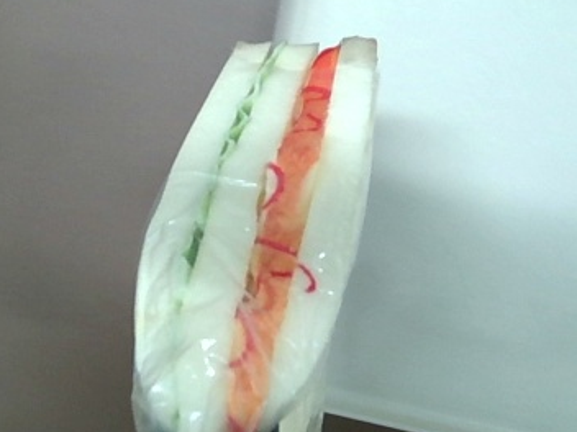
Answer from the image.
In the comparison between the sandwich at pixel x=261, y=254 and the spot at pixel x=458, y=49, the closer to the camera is the sandwich at pixel x=261, y=254.
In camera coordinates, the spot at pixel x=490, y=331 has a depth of 35.2cm.
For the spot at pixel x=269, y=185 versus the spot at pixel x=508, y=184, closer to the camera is the spot at pixel x=269, y=185.
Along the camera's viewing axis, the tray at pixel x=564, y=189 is 33.0cm out.
